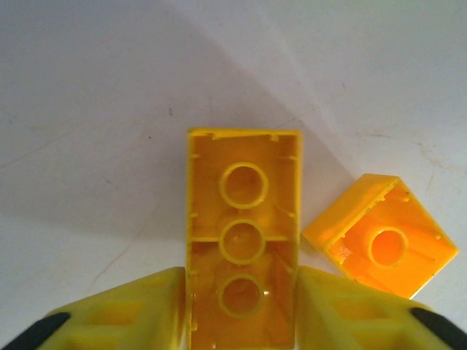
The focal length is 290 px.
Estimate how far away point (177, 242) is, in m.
0.101
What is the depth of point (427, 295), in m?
0.111
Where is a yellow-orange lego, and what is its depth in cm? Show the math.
Location: (242, 315)
Edges: (186, 238), (297, 240)
Size in pixels = √((297 - 186)² + (240 - 238)²) = 111 px
Physical size ≈ 2.9 cm
Distance = focal length · physical size / size in pixels = 290 · 2.9 / 111 = 7.6 cm
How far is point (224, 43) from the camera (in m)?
0.098
